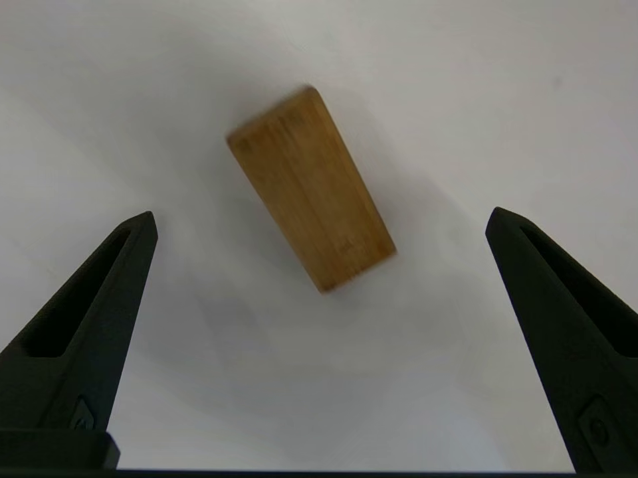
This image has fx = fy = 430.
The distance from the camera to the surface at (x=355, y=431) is 22.8 cm.
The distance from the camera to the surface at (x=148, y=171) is 15.5 cm.
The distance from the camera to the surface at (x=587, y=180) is 20.4 cm.
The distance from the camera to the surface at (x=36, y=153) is 14.2 cm.
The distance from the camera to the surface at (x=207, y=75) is 14.8 cm.
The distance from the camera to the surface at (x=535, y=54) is 17.6 cm.
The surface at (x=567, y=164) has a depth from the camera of 19.8 cm.
